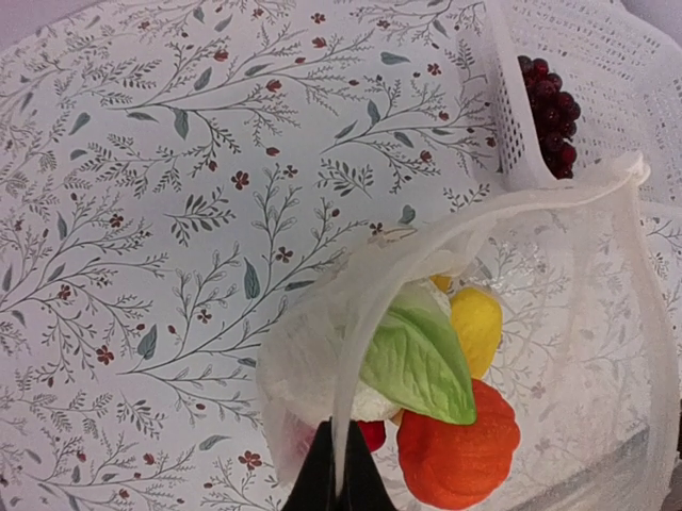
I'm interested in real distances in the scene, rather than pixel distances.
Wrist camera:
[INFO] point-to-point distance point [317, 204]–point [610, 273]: 32.9 cm.
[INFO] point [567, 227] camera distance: 33.0 cm.
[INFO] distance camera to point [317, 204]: 31.5 cm.
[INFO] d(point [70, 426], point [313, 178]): 34.3 cm.
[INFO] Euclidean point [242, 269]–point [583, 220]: 35.1 cm.
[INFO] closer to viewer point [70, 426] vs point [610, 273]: Point [70, 426].
